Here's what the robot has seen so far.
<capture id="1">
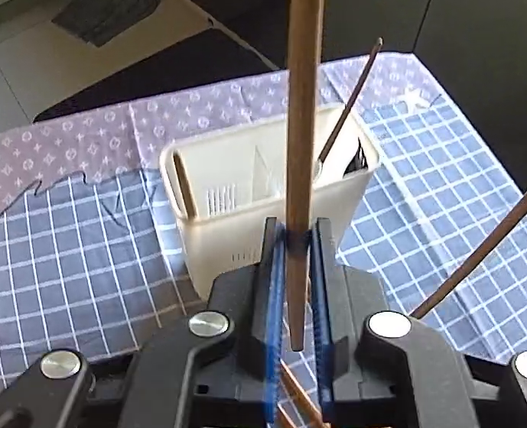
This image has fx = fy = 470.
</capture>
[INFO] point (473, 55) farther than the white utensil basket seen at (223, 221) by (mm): 601
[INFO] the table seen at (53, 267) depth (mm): 424
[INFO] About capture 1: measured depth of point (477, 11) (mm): 820
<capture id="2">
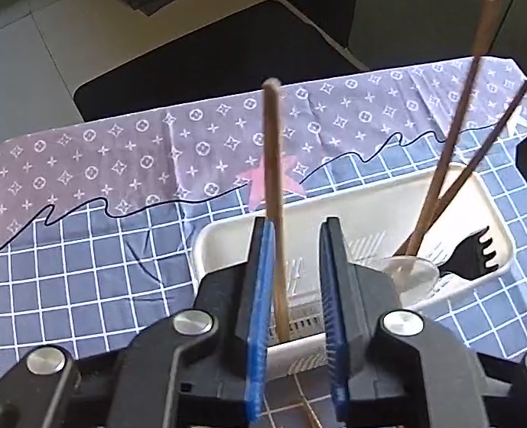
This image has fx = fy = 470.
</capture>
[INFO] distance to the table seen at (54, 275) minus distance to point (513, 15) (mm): -405
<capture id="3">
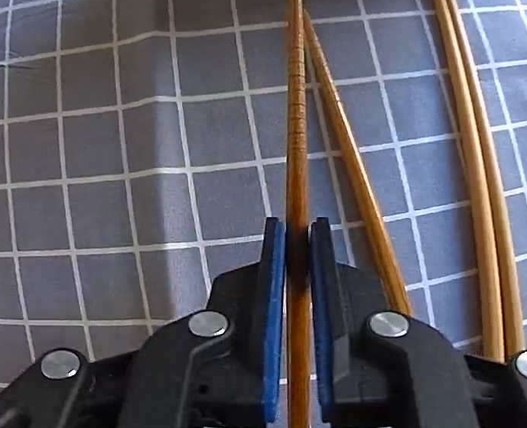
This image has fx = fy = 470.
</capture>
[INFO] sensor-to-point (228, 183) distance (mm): 168
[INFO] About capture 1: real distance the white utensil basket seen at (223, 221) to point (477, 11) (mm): 807
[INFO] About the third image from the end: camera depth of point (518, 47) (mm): 795
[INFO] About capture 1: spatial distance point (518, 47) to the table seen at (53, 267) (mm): 883
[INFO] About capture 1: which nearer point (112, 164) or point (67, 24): point (112, 164)
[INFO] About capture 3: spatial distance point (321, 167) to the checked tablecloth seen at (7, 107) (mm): 129
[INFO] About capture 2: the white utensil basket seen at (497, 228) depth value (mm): 209
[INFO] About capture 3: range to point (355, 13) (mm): 174
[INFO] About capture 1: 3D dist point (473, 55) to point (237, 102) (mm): 627
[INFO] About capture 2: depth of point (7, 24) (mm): 1491
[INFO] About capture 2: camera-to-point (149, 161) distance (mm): 412
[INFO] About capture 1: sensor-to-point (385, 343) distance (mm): 79
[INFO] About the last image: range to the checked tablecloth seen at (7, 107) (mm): 170
